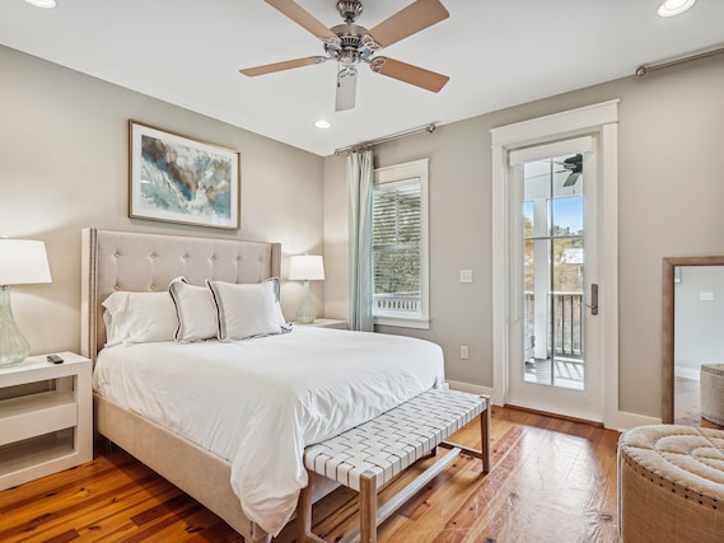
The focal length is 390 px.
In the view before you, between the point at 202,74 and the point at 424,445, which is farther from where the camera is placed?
the point at 202,74

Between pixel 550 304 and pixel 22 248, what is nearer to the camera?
pixel 22 248

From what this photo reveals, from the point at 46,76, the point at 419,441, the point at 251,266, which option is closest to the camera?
the point at 419,441

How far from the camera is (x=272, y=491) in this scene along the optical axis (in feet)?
4.95

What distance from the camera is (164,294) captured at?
289 cm

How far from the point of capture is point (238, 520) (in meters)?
1.63

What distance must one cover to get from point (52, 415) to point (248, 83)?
254 centimetres

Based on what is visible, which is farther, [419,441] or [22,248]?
[22,248]

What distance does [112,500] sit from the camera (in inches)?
82.8

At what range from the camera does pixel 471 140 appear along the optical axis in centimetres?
353

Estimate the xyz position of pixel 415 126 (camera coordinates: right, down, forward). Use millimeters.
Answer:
(529, -1420, 3765)

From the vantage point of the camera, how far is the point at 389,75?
2.28 metres

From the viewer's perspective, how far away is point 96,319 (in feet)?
9.04

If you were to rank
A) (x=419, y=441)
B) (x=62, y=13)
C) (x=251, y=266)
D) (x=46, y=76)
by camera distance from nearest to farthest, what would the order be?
1. (x=419, y=441)
2. (x=62, y=13)
3. (x=46, y=76)
4. (x=251, y=266)

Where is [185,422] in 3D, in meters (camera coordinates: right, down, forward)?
(-0.86, 0.74, 1.94)

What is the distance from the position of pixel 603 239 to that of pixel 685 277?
561 mm

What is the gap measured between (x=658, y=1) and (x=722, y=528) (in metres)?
2.44

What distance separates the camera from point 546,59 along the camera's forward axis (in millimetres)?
2550

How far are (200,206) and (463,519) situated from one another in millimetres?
3107

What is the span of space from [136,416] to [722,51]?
4.21 meters

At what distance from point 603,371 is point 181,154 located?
3.85 m

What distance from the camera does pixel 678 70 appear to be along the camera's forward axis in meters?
2.56

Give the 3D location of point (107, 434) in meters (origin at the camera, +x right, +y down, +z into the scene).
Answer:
(-1.60, 1.03, 2.51)
